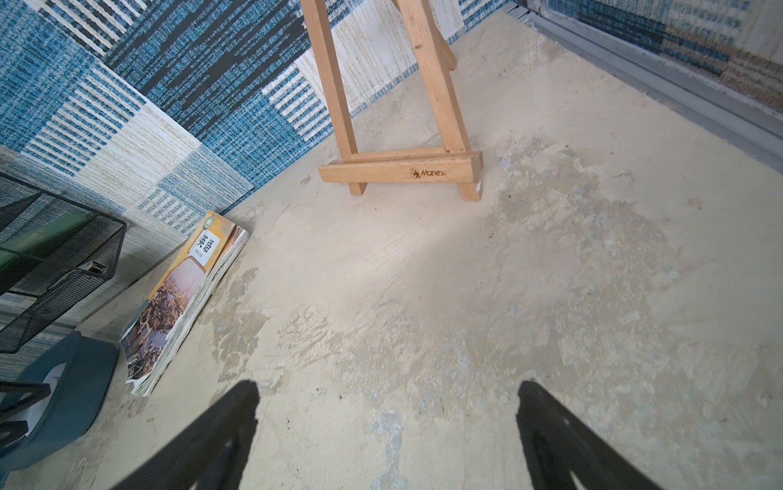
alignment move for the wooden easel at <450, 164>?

To center the wooden easel at <450, 164> on the tool axis, the gripper moves 5.2 cm right and 3.8 cm up.

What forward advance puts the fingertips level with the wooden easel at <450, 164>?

Counting only the direction the gripper points, the wooden easel at <450, 164> is ahead of the jaw tips by 17.8 cm.

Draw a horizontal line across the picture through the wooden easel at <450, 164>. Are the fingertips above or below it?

In the picture, the fingertips are below the wooden easel at <450, 164>.

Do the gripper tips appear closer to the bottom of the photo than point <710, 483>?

No.

